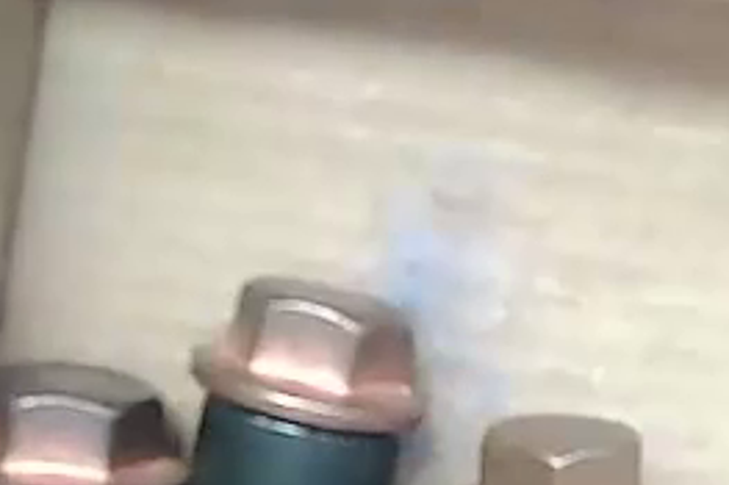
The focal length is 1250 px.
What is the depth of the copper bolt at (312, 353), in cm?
10.2
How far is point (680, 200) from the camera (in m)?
0.116
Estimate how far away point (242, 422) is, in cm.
10.0
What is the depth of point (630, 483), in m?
0.104
